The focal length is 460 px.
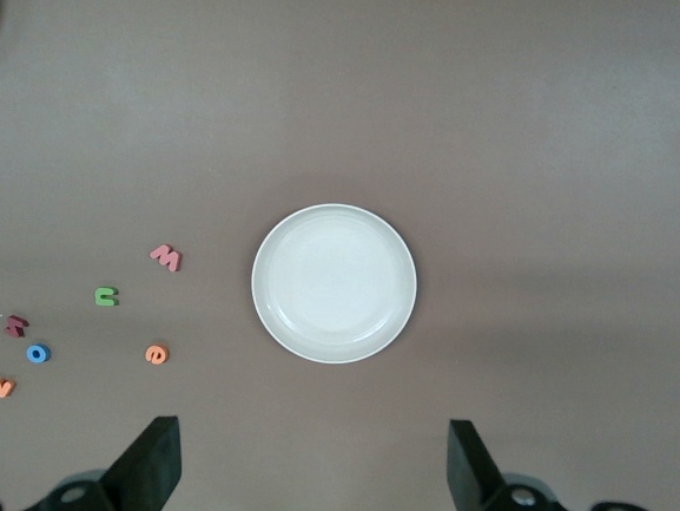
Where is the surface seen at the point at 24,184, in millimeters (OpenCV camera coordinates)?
(-390, -87, 567)

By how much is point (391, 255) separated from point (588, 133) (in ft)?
0.885

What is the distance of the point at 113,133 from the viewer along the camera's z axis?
0.551 m

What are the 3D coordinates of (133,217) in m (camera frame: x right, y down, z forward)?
(-0.256, -0.047, 0.569)

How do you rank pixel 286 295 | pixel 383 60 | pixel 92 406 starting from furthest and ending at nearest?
pixel 92 406 > pixel 286 295 > pixel 383 60

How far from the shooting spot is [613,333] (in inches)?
22.38

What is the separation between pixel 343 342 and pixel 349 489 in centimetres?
22.1

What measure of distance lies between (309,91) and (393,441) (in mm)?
462

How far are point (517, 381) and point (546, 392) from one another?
41mm

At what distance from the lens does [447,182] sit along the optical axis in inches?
21.43

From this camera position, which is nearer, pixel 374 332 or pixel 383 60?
pixel 383 60

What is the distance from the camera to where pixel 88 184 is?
56.3 centimetres

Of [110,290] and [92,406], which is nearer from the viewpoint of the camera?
[110,290]

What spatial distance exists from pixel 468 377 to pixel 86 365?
0.507m

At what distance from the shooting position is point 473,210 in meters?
0.549

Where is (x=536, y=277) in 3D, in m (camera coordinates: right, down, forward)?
(0.245, 0.028, 0.560)

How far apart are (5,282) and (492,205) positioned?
2.051ft

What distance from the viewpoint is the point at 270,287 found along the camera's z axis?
0.567 metres

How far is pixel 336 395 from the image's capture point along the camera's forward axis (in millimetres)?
601

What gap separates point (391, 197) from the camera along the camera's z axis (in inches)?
21.67

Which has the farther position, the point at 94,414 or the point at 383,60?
the point at 94,414

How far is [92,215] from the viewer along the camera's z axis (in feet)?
1.872

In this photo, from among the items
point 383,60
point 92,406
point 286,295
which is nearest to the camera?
point 383,60
